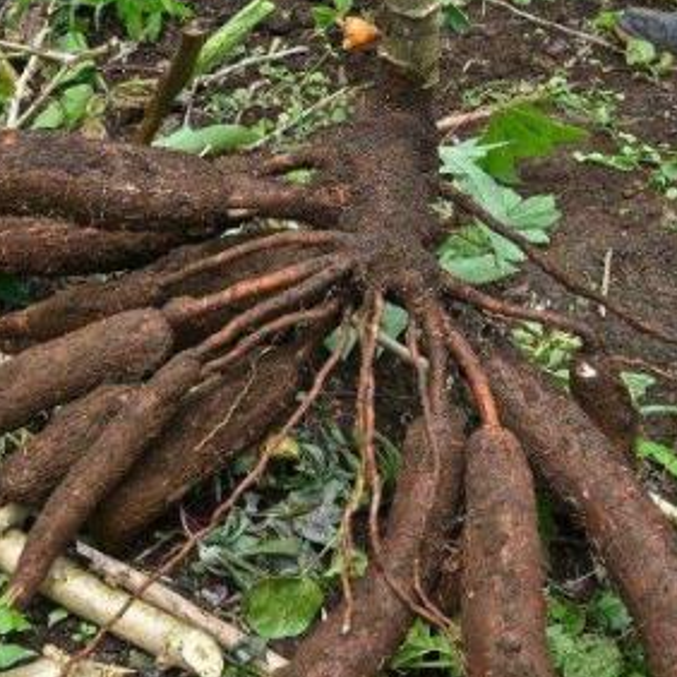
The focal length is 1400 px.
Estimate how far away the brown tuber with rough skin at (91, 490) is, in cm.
162.3
